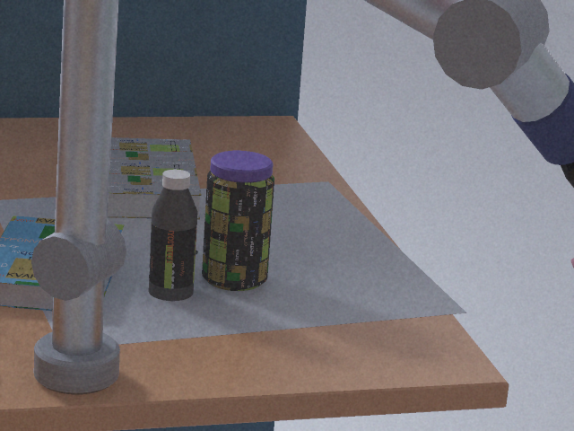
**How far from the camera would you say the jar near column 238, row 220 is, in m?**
approximately 1.72 metres

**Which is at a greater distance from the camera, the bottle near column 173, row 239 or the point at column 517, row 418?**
the point at column 517, row 418

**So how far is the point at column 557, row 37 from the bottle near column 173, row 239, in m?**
approximately 4.62 metres

